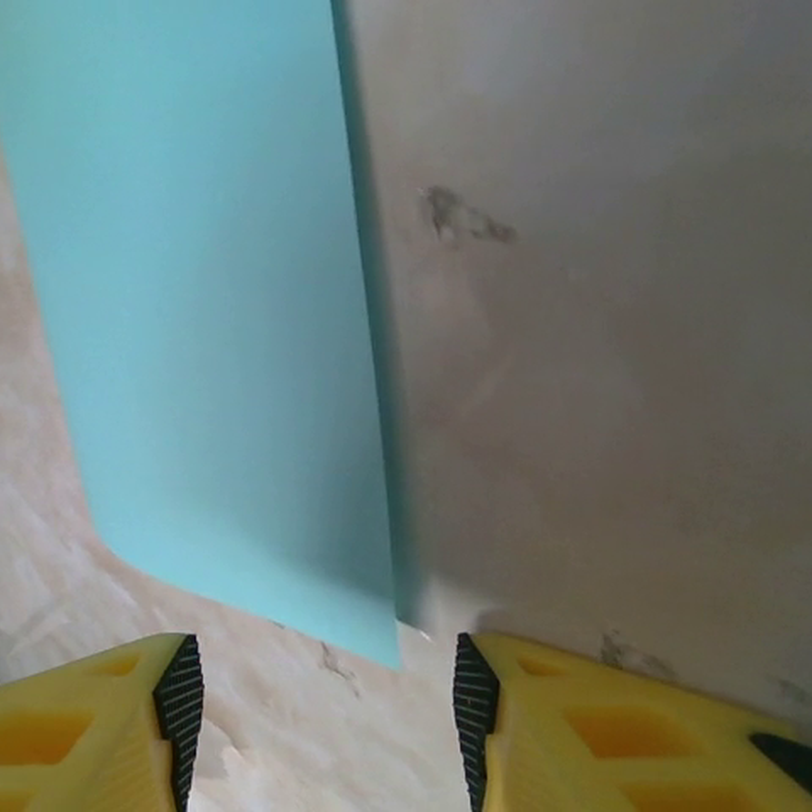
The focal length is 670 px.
gap fingertips the turquoise paper sheet at x=173, y=131 ... 8 cm.
